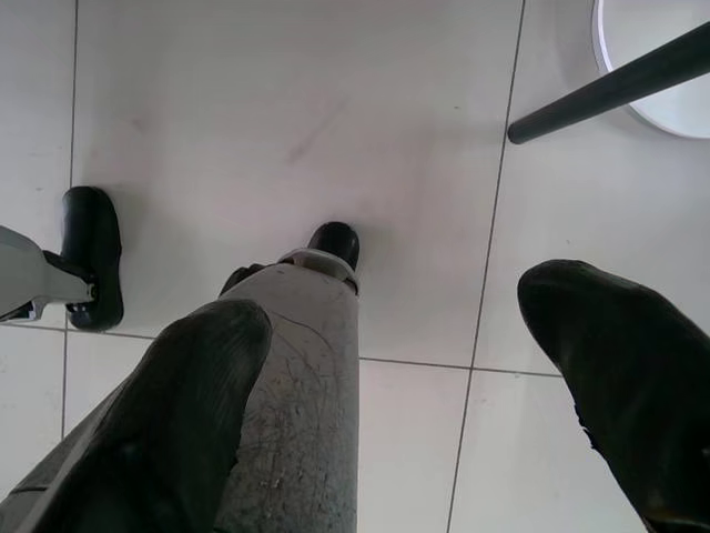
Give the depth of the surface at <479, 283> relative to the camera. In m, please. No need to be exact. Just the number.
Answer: 0.58
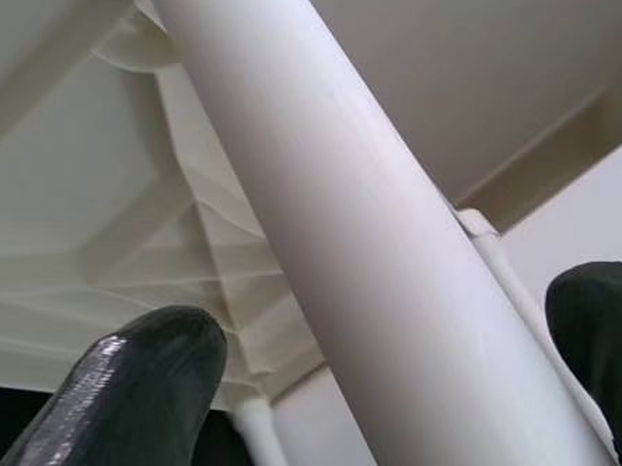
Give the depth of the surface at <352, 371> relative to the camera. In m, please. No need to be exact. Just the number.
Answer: 0.09
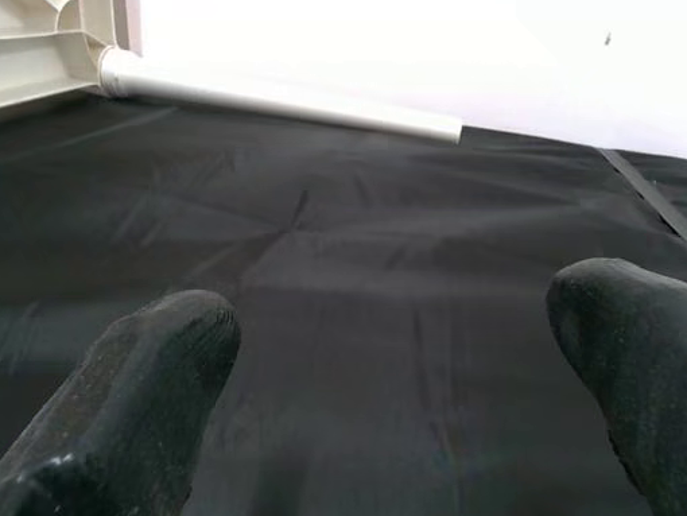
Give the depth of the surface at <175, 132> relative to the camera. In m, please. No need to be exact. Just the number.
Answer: 0.47
